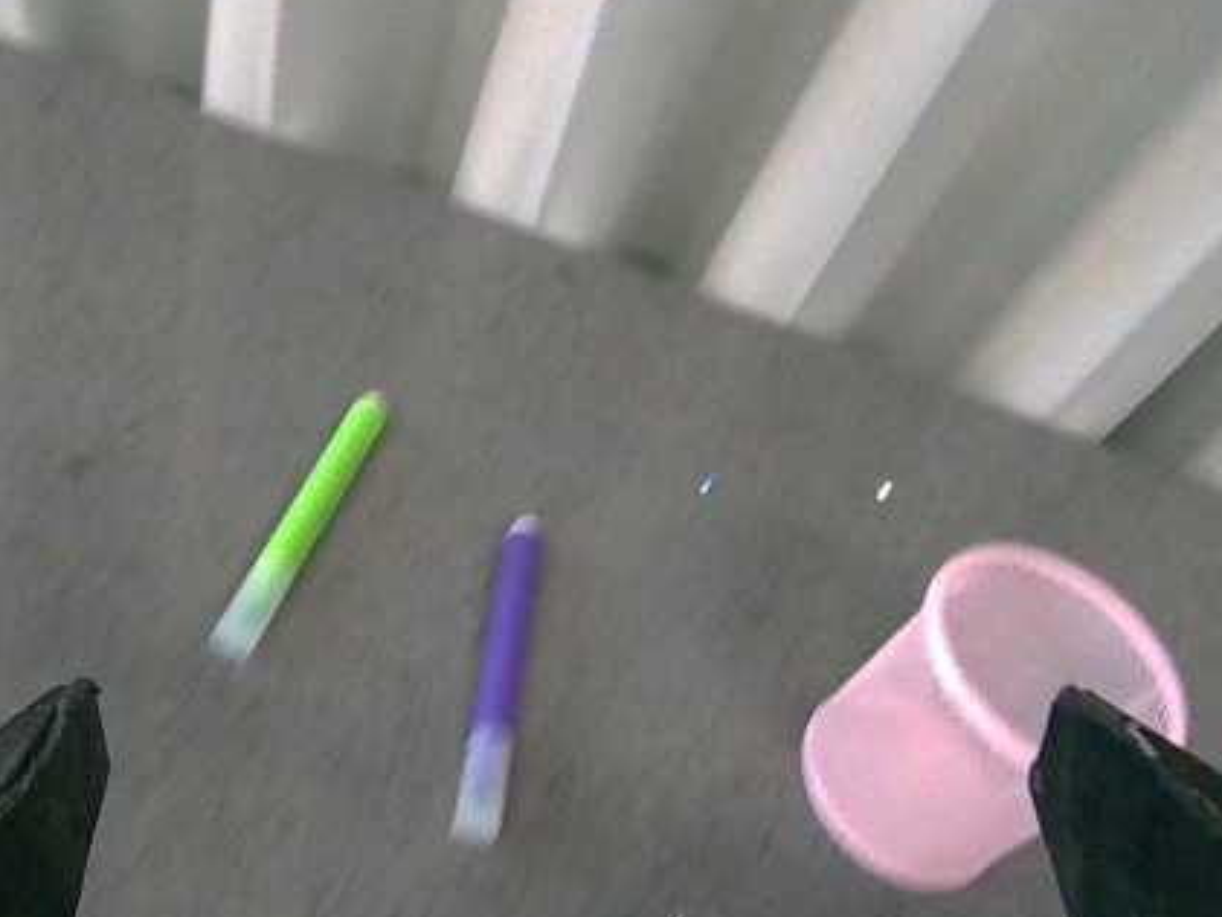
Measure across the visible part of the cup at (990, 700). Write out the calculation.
Physical size ≈ 12.8 cm
Opposite edges: (819, 814), (1131, 607)
Size in the image = √((1131 - 819)² + (814 - 607)²) = 374 px
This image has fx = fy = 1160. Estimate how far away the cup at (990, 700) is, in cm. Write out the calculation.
Depth = focal length × physical size / size in the image = 1160 × 12.8 / 374 = 39.7 cm
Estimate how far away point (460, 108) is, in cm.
61.0
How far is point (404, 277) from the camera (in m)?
0.569
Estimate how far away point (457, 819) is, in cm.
38.6
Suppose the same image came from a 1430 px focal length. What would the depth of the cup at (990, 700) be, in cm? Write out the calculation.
Depth = focal length × physical size / size in the image = 1430 × 12.8 / 374 = 48.9 cm
